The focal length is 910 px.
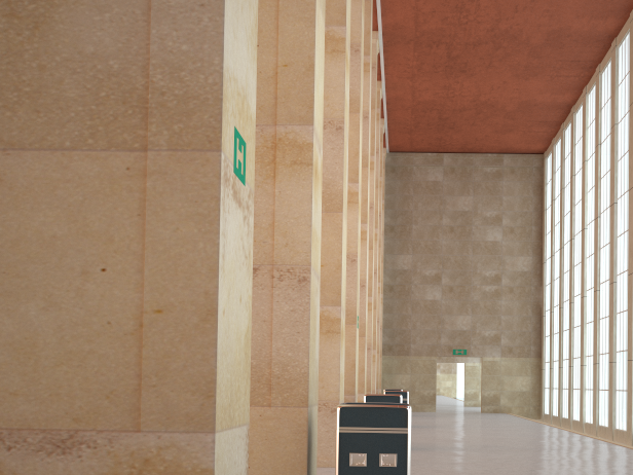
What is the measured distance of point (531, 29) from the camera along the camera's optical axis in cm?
4043

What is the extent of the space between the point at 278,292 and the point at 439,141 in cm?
4675

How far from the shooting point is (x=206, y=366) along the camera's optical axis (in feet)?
21.8

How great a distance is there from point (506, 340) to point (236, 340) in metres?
53.9

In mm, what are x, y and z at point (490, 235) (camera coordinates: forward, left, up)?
(60550, -11624, 127)

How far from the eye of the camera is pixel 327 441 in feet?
63.7

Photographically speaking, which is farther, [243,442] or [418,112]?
[418,112]

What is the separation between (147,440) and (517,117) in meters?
49.0

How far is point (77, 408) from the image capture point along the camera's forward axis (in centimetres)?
672

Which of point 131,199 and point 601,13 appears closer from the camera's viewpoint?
point 131,199

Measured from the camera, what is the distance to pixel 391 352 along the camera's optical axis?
59915mm

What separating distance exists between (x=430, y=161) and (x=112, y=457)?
56050 mm

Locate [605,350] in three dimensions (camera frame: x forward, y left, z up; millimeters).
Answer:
(40649, -13268, -5096)

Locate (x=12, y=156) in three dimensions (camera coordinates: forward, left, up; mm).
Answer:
(7065, 2239, 578)

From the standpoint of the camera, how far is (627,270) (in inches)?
1467

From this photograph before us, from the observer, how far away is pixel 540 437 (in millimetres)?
31400

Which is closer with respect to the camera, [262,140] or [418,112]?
[262,140]

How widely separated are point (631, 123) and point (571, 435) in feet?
43.3

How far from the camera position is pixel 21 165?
705 cm

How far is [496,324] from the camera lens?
5954 cm

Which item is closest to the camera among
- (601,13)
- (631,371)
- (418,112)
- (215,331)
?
(215,331)

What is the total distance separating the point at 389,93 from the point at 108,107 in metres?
43.6

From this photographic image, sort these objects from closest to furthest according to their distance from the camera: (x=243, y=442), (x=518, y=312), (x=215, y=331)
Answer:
1. (x=215, y=331)
2. (x=243, y=442)
3. (x=518, y=312)
